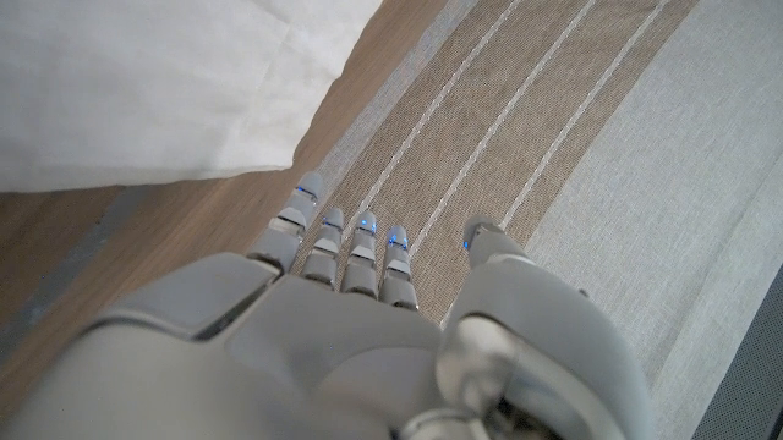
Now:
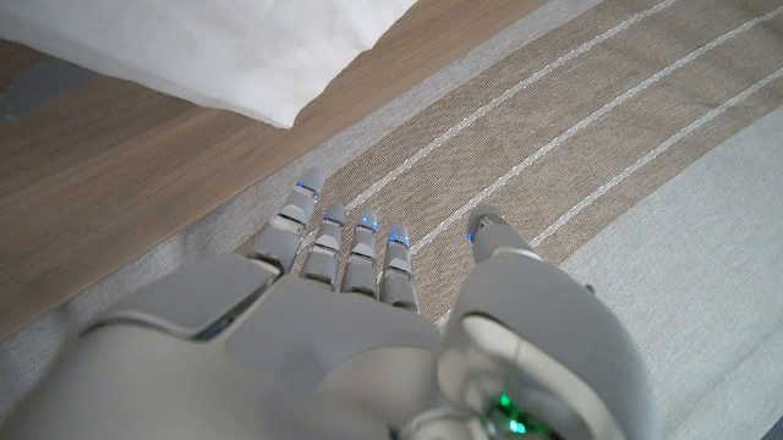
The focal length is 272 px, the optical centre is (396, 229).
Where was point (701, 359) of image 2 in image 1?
[699, 239]
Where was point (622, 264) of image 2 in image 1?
[608, 180]
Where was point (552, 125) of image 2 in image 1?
[512, 78]
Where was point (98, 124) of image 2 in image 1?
[157, 222]
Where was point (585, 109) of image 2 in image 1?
[537, 53]
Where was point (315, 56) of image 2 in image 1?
[299, 102]
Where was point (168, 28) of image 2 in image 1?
[197, 130]
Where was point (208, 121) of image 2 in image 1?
[229, 187]
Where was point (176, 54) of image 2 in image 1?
[206, 146]
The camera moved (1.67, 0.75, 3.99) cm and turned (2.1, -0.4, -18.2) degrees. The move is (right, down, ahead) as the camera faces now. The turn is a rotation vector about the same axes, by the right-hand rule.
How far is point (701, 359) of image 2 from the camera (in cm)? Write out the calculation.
Match in image 1: (699, 239)
Lens distortion: small, but non-square pixels can throw off triangulation
Estimated depth ~ 47.9 cm
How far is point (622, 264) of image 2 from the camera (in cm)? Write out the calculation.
Match in image 1: (608, 180)
Lens distortion: small
Corrected for the turn = (608, 180) rotated by (-2.1, 0.4, 18.2) degrees = (614, 259)
Shift in x = 614 - 622 = -8 px, too small to triangulate
Estimated depth ~ 46.9 cm
